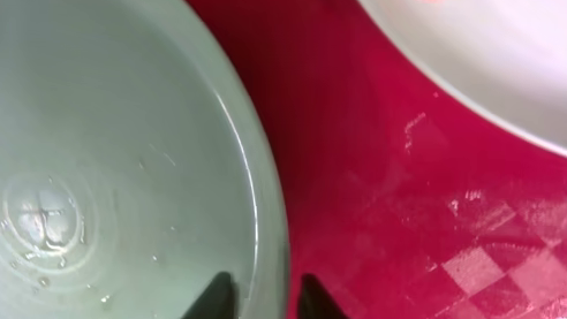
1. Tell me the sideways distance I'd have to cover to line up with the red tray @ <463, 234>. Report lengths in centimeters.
5.6 centimeters right or so.
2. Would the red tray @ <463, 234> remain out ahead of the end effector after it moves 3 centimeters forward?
No
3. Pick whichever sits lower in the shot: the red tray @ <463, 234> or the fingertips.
In the shot, the fingertips appear lower than the red tray @ <463, 234>.
